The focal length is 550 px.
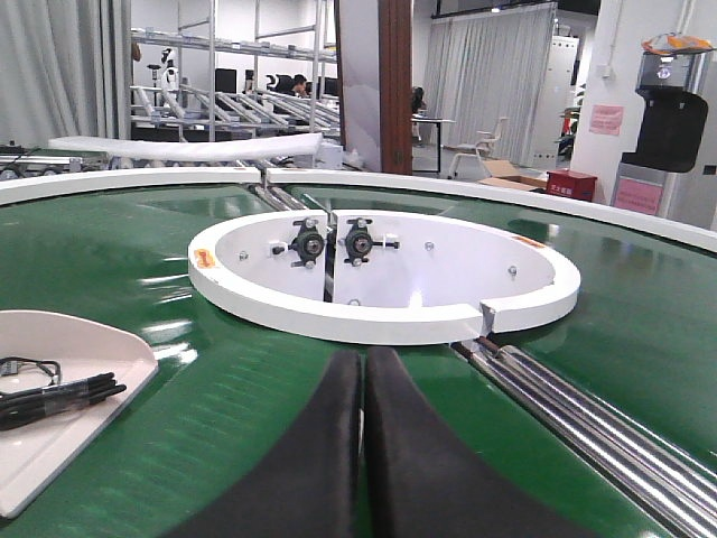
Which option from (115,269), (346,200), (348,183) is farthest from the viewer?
(348,183)

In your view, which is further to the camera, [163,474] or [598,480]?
[598,480]

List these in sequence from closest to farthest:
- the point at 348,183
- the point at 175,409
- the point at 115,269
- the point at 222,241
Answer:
the point at 175,409 → the point at 115,269 → the point at 222,241 → the point at 348,183

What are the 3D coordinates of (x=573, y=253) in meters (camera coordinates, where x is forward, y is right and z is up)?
(1.178, 0.449, -0.006)

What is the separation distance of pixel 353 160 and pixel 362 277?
1183 mm

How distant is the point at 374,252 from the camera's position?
1.20 meters

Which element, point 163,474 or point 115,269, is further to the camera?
point 115,269

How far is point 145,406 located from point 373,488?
472mm

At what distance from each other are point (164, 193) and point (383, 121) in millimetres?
983

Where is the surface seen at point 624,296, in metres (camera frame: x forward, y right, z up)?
(0.937, 0.442, -0.076)

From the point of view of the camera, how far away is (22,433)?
1.527 feet

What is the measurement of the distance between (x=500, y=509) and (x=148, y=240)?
1027 millimetres

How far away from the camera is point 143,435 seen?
1.575 feet

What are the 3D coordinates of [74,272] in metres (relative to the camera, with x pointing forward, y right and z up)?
(0.825, -0.425, -0.033)

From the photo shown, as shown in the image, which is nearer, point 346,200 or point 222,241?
point 222,241

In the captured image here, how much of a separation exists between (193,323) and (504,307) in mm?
398

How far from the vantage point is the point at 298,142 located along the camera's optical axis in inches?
80.65

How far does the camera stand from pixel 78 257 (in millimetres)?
895

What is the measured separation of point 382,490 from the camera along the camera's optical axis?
88 millimetres

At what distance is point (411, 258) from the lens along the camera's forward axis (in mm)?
1204

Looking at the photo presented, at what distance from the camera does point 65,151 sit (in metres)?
1.89

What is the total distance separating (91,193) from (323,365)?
97.0cm

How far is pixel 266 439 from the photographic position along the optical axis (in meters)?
0.49
